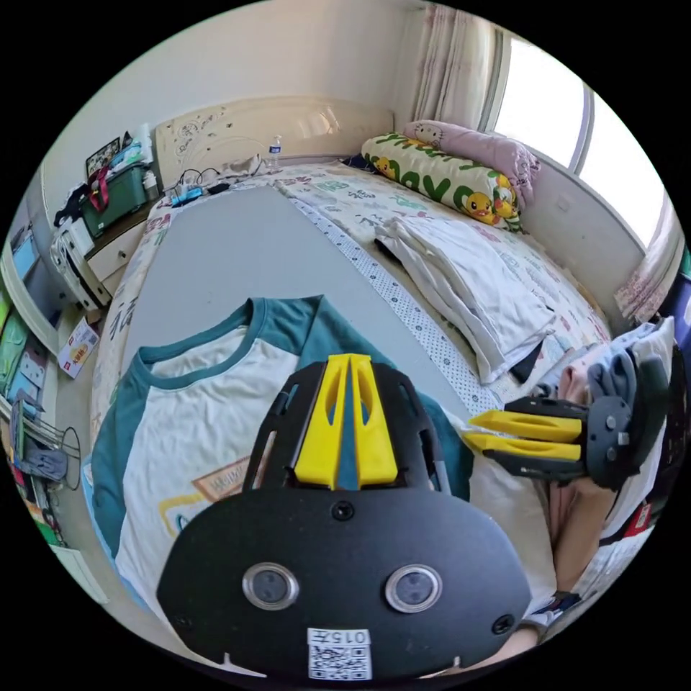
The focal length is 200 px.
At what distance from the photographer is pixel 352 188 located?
667 mm

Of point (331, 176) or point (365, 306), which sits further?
point (331, 176)

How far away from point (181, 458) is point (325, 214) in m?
0.60

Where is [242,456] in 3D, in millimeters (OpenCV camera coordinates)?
(-104, 103, 168)

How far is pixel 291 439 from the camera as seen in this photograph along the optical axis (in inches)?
2.79

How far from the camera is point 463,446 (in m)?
0.18

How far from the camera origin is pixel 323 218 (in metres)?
0.46

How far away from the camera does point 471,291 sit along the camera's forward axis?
0.28 metres

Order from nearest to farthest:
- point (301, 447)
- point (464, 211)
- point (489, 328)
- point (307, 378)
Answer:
point (301, 447) < point (307, 378) < point (489, 328) < point (464, 211)

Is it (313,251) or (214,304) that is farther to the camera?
(313,251)

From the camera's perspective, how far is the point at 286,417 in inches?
3.11

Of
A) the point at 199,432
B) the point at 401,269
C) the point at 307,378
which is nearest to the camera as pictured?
the point at 307,378

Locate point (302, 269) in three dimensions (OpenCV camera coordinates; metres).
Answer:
(-0.076, -0.142, 0.324)

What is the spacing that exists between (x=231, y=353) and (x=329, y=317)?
0.13 metres

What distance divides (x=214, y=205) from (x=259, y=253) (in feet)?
1.76

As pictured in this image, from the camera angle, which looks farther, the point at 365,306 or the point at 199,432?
the point at 365,306

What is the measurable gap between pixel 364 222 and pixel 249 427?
1.718 feet

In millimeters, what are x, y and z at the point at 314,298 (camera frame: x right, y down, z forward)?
(-47, -77, 278)

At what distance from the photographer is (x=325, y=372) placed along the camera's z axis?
106mm

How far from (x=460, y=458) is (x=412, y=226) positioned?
0.41m

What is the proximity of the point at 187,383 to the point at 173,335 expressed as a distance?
99 millimetres

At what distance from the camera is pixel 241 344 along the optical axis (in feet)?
0.76

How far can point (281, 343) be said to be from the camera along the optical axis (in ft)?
0.78
